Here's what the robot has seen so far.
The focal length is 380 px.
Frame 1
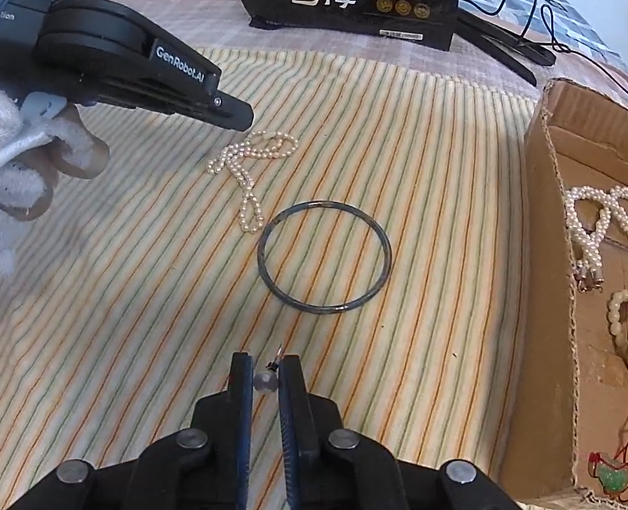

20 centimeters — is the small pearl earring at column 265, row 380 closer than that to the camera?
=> Yep.
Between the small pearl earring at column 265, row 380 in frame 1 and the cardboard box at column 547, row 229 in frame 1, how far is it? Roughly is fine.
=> Around 15 centimeters.
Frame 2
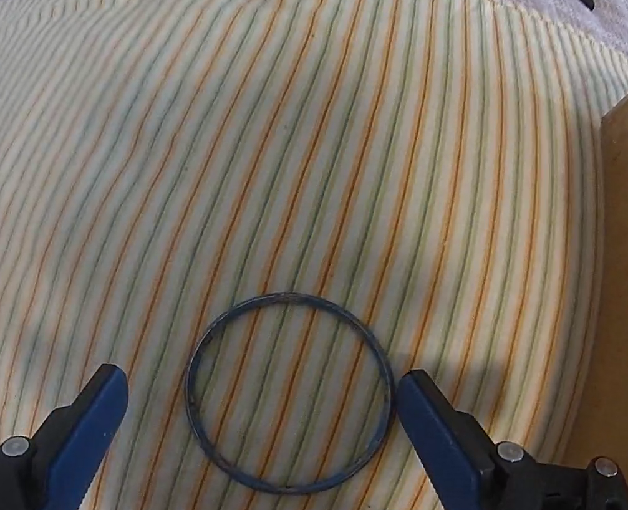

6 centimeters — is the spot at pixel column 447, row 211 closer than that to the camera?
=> Nope.
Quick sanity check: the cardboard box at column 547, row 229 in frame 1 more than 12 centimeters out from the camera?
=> Yep.
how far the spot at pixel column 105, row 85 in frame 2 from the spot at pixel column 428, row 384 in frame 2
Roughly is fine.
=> Around 18 centimeters.
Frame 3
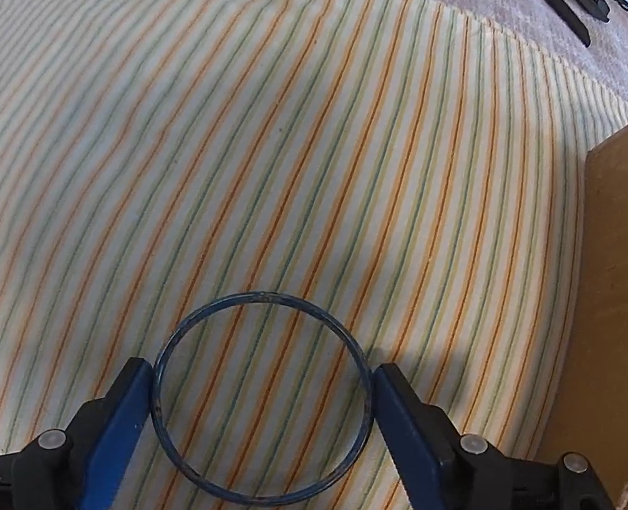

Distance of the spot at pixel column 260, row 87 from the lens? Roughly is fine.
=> Around 15 centimeters.
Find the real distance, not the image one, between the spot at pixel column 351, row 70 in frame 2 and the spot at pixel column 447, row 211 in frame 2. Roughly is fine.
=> Around 7 centimeters.
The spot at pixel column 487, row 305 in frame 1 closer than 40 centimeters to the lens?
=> Yep.
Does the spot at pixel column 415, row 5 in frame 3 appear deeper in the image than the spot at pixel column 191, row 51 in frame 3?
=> Yep.
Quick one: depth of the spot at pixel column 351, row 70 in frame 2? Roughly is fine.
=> Around 15 centimeters.
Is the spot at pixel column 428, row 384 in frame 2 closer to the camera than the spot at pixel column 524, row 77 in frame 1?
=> Yep.
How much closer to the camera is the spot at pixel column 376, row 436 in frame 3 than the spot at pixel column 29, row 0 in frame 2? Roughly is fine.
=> 5 centimeters.
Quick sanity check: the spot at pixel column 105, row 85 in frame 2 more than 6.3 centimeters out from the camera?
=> Yep.
